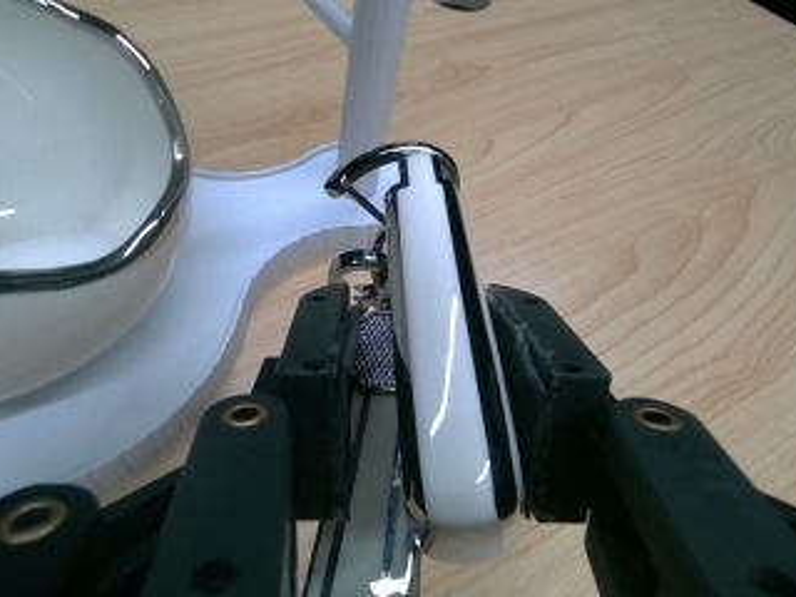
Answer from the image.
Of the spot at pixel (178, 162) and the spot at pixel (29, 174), the spot at pixel (178, 162) is higher.
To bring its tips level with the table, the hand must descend 9.1 centimeters.
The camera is 18.5 centimeters above the table.
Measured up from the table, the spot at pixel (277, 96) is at 0.0 centimeters.
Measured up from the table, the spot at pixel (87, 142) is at 4.9 centimeters.
